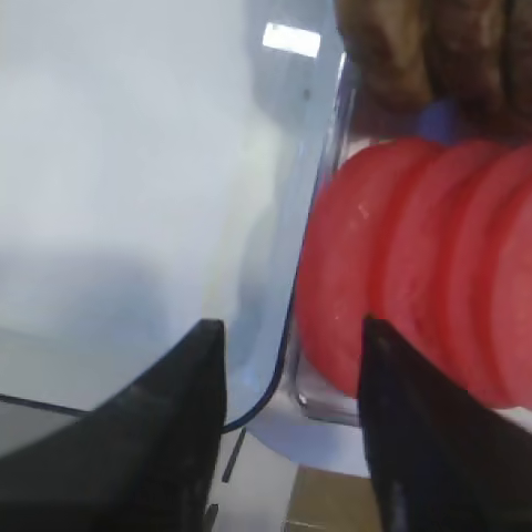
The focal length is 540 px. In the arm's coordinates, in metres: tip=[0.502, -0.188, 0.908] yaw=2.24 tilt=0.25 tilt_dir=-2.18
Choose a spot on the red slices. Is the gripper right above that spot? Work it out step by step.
Red slices: pixel (468, 278)
Where the gripper would land: (297, 329)
Offset right in the picture: about 0.048 m
Offset up in the picture: about 0.012 m
Picture right, in the arm's axes = (cos(yaw), sin(yaw)) = (cos(2.24), sin(2.24)) = (-0.620, 0.784)
Picture up, in the arm's axes = (-sin(yaw), cos(yaw)) = (-0.784, -0.620)
Move = offset right * picture right + offset up * picture up = 0.048 * (-0.620, 0.784) + 0.012 * (-0.784, -0.620) = (-0.039, 0.030) m
Target = tip + move = (0.502, -0.188) + (-0.039, 0.030) = (0.463, -0.158) m
Length of the move = sqrt((-0.039)^2 + 0.030^2) = 0.049 m
Lined up (within 0.02 m)? 0.049 >= 0.02, so no
